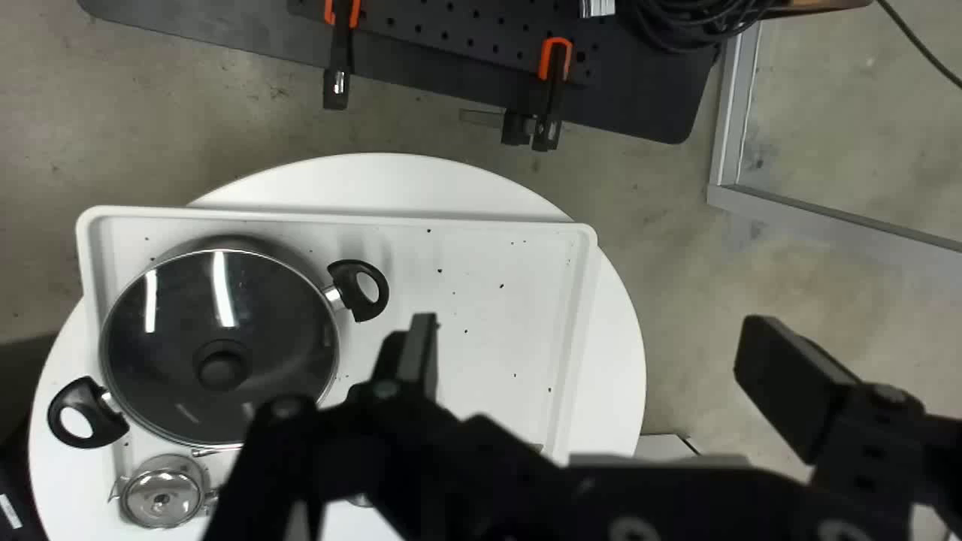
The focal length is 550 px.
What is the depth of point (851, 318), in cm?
216.2
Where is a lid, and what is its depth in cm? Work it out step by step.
Position in the image: (248, 324)
Opposite edges: (119, 398), (315, 288)
Size in the image = √((315 - 119)² + (398 - 288)²) = 225 px
Physical size ≈ 24.8 cm
Depth = focal length × physical size / size in the image = 550 × 24.8 / 225 = 60.6 cm
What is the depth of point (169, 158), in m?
1.382
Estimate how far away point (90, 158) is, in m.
1.339
